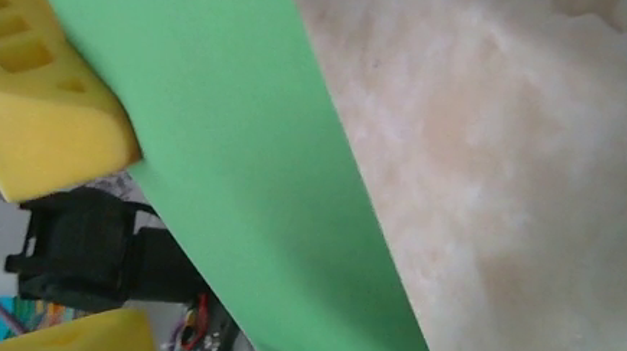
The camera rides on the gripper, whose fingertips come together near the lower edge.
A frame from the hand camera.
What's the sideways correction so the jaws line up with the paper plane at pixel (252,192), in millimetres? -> Left by 24 mm.
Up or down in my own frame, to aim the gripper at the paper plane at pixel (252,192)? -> Up.
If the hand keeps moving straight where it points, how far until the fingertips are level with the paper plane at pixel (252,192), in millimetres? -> ~10 mm.
